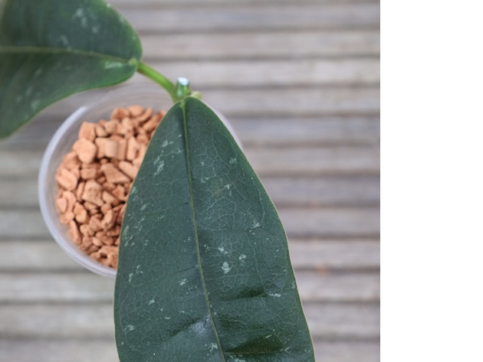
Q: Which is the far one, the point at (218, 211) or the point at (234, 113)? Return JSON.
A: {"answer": "point at (234, 113)"}
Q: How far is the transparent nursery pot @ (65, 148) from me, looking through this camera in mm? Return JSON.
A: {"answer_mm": 403}
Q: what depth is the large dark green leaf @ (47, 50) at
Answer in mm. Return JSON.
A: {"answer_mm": 371}
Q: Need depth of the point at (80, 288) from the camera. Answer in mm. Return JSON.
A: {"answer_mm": 416}
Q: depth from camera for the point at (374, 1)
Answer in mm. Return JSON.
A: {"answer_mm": 420}
